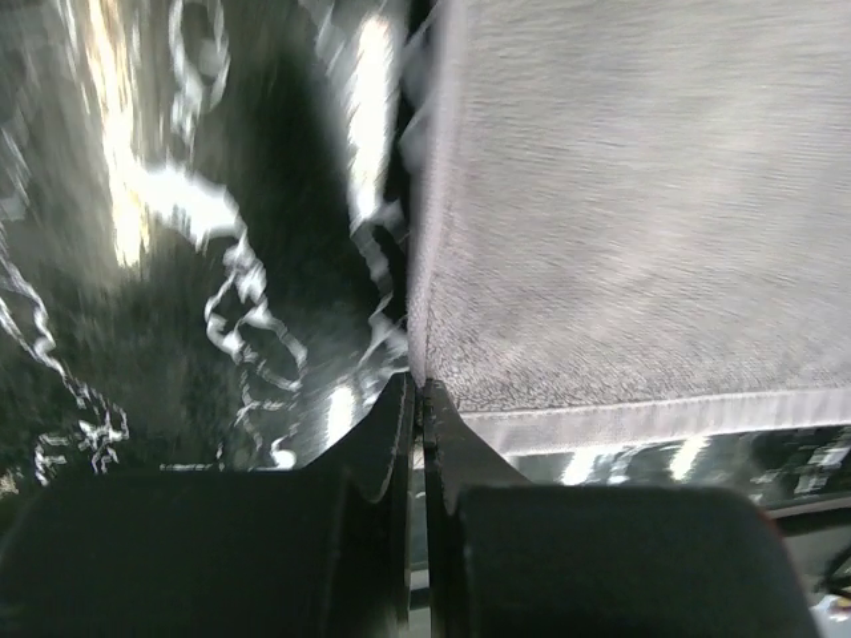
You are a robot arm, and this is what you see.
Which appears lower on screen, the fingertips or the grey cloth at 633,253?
The fingertips are lower in the image.

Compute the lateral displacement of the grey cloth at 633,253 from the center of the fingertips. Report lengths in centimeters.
Roughly 7.0 cm right for the grey cloth at 633,253.

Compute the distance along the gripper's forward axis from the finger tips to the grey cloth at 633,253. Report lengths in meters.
0.048 m from the fingertips.

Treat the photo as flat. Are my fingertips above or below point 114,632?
In the photo, the fingertips are above point 114,632.

